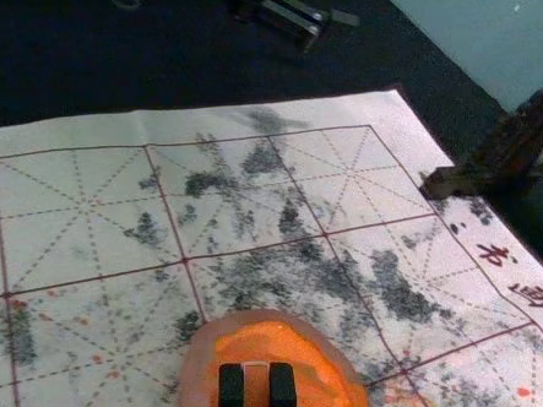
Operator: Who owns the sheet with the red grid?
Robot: I can't tell who owns it from the photo.
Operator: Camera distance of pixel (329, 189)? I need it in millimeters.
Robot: 356 mm
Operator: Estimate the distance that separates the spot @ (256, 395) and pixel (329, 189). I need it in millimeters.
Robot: 223 mm
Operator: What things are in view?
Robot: Gridded practice sheet, rounded orange object, dark gripper fingers, dark objects at the edges
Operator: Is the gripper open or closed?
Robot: The gripper's dark fingers look nearly closed, with only a narrow gap between them.
